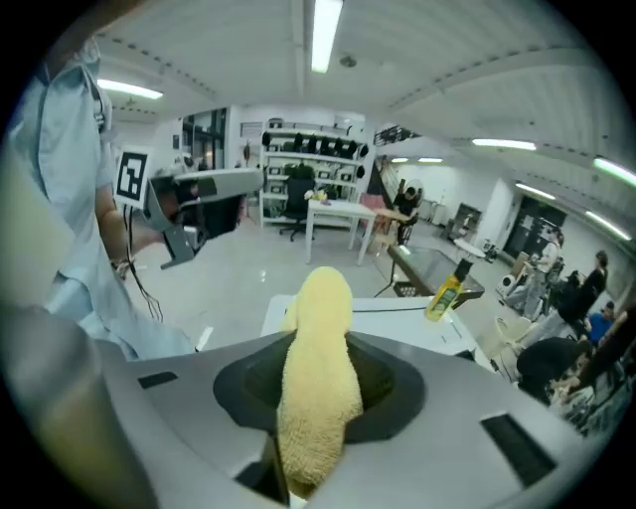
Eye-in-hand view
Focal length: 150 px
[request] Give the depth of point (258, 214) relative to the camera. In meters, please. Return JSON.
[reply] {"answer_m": 3.587}
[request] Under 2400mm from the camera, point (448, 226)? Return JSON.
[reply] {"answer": false}
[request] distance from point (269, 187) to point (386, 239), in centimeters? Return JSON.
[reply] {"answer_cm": 255.4}
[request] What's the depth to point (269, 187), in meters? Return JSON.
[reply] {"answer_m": 2.892}
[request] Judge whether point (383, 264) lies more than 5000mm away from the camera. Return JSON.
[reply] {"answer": false}
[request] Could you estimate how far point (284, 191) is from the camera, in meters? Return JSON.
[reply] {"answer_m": 2.954}
